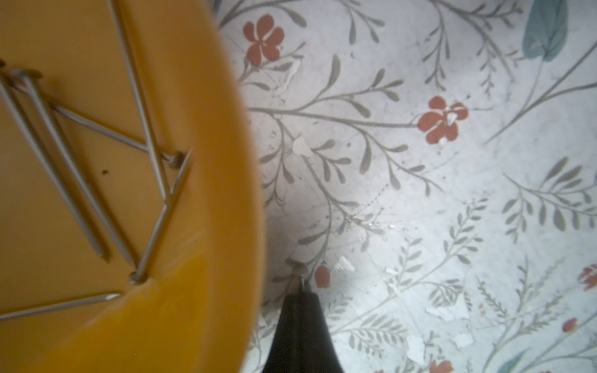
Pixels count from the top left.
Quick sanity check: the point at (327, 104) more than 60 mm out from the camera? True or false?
True
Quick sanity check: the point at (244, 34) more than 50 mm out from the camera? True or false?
True
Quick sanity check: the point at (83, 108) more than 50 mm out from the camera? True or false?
True
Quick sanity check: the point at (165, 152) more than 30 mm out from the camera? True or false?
True
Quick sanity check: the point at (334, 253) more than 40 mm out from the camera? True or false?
True
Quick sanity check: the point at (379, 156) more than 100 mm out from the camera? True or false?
False
